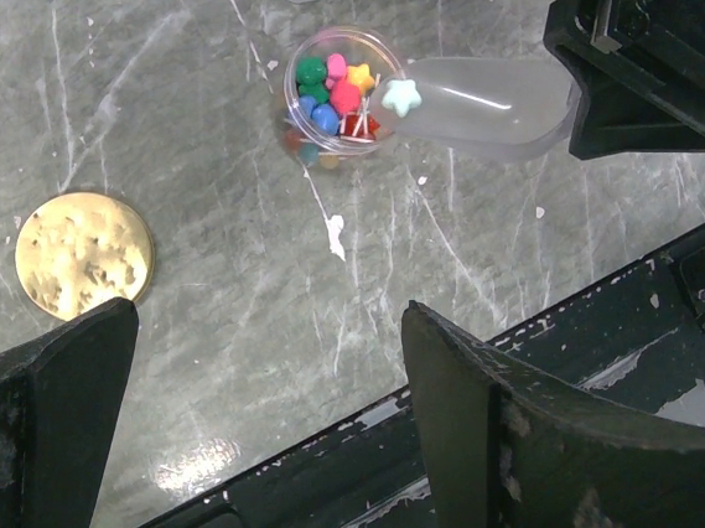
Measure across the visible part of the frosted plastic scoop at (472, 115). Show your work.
True size ≈ 5.6 cm
Opposite edges: (471, 154), (475, 59)
Size in pixels = √((475 − 471)² + (154 − 59)²) = 95 px
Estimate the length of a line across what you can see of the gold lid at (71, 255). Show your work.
True size ≈ 8.3 cm
Opposite edges: (17, 272), (149, 232)
Size in pixels = √((149 − 17)² + (272 − 232)²) = 138 px
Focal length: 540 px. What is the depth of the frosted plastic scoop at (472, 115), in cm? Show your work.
Depth = focal length × true size ÷ size in pixels = 540 × 5.6 ÷ 95 = 31.8 cm
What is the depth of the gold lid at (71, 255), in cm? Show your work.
Depth = focal length × true size ÷ size in pixels = 540 × 8.3 ÷ 138 = 32.5 cm
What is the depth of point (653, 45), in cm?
19.1
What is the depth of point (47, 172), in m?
0.35
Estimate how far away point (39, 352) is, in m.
0.10
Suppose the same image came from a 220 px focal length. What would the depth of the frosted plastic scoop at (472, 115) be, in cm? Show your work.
Depth = focal length × true size ÷ size in pixels = 220 × 5.6 ÷ 95 = 13.0 cm
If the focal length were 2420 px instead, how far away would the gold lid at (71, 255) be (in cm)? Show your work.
Depth = focal length × true size ÷ size in pixels = 2420 × 8.3 ÷ 138 = 145.6 cm
